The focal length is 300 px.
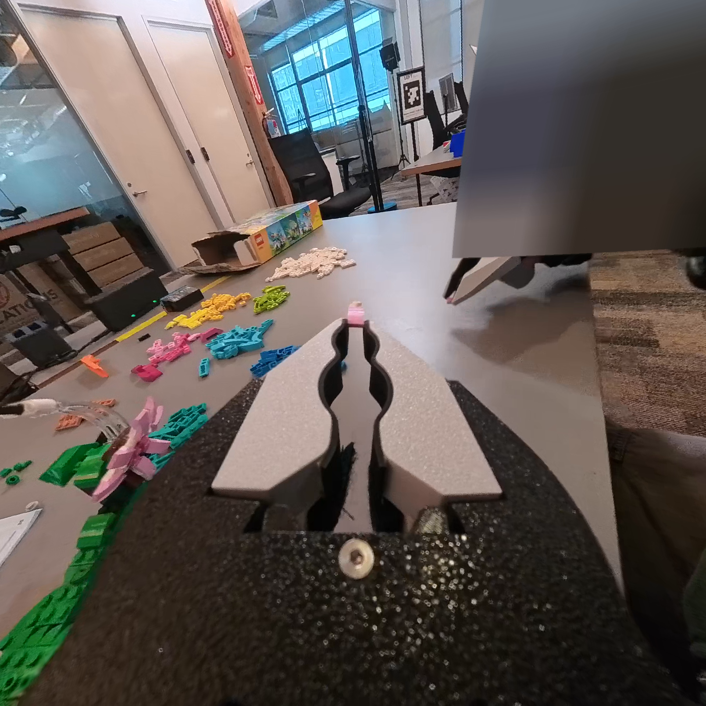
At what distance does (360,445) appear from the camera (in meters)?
0.201

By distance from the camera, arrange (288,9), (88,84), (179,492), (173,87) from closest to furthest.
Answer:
1. (179,492)
2. (88,84)
3. (173,87)
4. (288,9)

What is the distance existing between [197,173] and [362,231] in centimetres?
440.9

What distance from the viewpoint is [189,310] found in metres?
0.496

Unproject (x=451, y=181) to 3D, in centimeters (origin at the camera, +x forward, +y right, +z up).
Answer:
(252.3, 84.1, 146.1)

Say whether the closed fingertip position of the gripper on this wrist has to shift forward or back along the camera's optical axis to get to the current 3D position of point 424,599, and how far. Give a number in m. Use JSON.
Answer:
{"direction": "back", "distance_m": 0.107}

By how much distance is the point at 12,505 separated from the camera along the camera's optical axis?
0.229 metres

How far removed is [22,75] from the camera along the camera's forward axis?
104.01 inches

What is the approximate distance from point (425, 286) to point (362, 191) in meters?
2.518

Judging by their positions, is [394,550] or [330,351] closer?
[394,550]

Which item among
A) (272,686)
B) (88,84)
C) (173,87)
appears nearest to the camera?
(272,686)

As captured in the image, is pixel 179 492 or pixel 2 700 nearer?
pixel 179 492

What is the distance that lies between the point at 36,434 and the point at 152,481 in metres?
0.371

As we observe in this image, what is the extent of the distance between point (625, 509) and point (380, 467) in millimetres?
278

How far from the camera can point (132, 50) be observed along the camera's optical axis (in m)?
3.247

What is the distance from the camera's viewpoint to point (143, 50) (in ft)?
10.787

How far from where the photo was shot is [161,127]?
140.61 inches

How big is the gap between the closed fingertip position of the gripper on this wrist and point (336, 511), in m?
0.107

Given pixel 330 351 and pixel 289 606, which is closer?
pixel 289 606

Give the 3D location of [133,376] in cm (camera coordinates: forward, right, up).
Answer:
(35.5, -26.3, -2.8)

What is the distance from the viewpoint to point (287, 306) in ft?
1.358

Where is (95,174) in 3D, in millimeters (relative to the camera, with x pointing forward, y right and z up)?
(3144, -2734, 1891)

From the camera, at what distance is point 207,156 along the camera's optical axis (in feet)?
13.123

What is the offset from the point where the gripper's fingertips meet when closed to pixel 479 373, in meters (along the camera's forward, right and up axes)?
(0.076, 0.097, -0.031)

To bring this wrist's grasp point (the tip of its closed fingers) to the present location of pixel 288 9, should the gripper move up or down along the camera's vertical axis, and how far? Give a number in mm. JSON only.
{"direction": "up", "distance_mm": 4743}

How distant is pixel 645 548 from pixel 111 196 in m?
4.607

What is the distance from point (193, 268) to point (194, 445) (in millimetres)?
641
